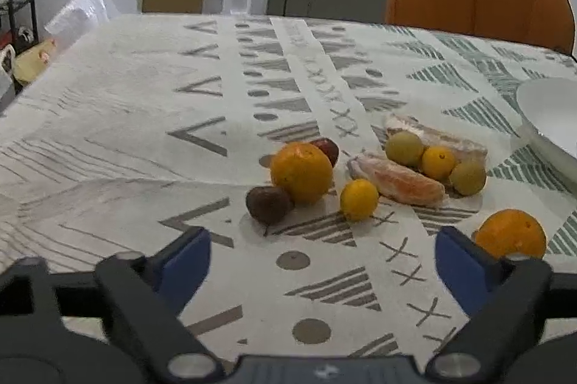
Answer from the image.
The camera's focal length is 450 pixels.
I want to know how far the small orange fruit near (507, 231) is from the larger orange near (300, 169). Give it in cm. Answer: 12.8 centimetres
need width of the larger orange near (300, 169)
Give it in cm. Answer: I'd put it at 3.9 centimetres.
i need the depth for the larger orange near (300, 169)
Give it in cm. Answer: Approximately 27.4 centimetres.
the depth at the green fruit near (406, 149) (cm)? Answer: Depth: 33.0 centimetres.
